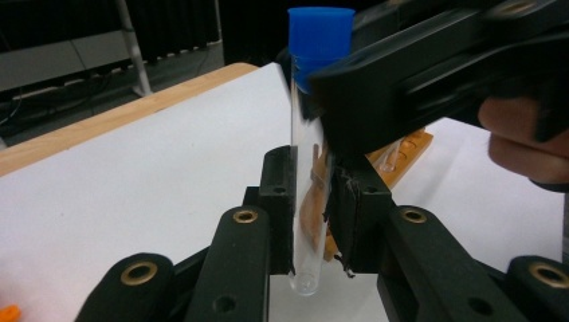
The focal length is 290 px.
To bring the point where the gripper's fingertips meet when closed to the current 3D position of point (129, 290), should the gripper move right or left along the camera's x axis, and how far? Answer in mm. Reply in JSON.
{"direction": "left", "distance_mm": 38}

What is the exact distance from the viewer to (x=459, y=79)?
71 millimetres

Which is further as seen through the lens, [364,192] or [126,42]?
[126,42]

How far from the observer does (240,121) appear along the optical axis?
16.84 inches

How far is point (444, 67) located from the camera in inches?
2.72

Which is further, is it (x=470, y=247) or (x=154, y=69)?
(x=154, y=69)

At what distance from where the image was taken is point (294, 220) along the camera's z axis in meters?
0.09

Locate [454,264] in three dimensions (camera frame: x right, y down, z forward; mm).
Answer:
(32, 20, 55)

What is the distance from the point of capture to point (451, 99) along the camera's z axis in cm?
7.0

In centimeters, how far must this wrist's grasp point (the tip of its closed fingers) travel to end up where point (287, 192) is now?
3.6

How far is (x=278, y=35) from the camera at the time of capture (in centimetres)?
126.5

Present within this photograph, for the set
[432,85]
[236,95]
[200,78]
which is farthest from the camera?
[200,78]

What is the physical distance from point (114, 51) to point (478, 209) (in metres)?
1.86

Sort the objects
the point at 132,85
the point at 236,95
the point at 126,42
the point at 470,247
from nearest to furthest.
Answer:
the point at 470,247, the point at 236,95, the point at 126,42, the point at 132,85

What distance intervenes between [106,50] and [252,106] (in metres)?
1.53

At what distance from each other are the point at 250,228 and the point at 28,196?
347 mm

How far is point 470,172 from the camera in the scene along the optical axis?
13.83 inches

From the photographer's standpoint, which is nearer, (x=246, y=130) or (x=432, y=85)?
(x=432, y=85)

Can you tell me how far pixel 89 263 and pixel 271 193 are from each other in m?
0.24

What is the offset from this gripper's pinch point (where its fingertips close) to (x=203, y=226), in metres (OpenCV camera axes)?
(-0.087, 0.054, 0.163)

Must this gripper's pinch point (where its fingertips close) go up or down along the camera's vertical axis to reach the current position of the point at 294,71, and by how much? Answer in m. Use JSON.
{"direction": "up", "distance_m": 0.028}

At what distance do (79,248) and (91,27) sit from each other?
6.472ft

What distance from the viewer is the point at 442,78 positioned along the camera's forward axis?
0.226ft

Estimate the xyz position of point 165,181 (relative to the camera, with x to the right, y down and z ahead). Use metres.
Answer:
(-0.132, 0.022, 0.323)

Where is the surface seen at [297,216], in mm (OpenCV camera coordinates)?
(4, 17, 89)

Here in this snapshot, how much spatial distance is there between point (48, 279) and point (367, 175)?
0.899 feet

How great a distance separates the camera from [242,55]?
1470mm
